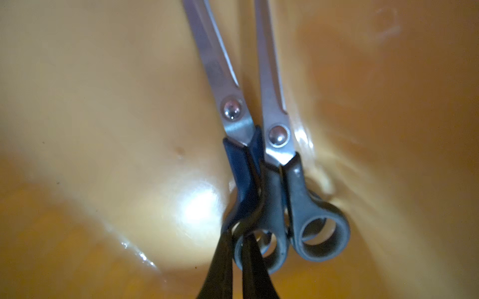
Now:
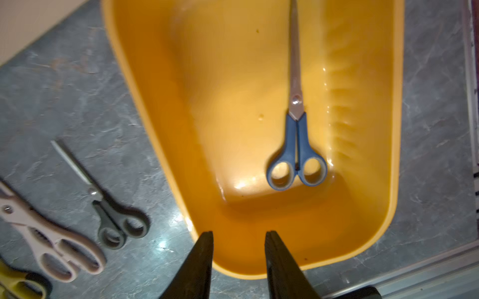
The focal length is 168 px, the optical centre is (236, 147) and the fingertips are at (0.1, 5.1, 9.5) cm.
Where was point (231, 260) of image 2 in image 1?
out of view
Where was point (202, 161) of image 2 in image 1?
[102, 247]
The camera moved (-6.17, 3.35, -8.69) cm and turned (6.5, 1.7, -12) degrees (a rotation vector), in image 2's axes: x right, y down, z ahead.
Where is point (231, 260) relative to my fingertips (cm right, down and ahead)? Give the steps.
In image 1: out of view, so can't triangulate
Estimated depth ~ 15.6 cm
Right of the camera ~ -0.5 cm
Down from the camera ~ 9.8 cm
From the fingertips = (right, down, depth) - fingertips = (-0.5, 9.8, 15.6) - (0.1, 5.1, 9.5) = (-0.6, 4.7, 6.1) cm
Would closing now pinch that exact spot? no
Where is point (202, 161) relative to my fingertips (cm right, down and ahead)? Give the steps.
In image 1: (102, 247)
Lens distortion: small
Corrected for the turn = (102, 247) rotated by (-6.5, -1.7, 12) degrees = (62, 243)
Parallax in x = 62 - 202 = -140 px
Pixels from centre = 62 - 236 = -174 px
Depth = (focal length * move right - pixels from centre * move ahead) / parallax = (168 * (-6.17) - (-174) * (-8.69)) / (-140) = (-1036.56 - 1512.06) / (-140) = -2548.62 / (-140) = 18.2 cm
Right of the camera = (x - centre x) * depth / focal length = (202 - 236) * 18.2 / 168 = -3.7 cm
Down from the camera = (y - centre y) * depth / focal length = (161 - 147) * 18.2 / 168 = 1.5 cm
From the fingertips = (right, down, depth) - fingertips = (-3.7, 1.5, 18.2) - (0.1, 5.1, 9.5) = (-3.8, -3.6, 8.7) cm
Would closing now pinch that exact spot? no
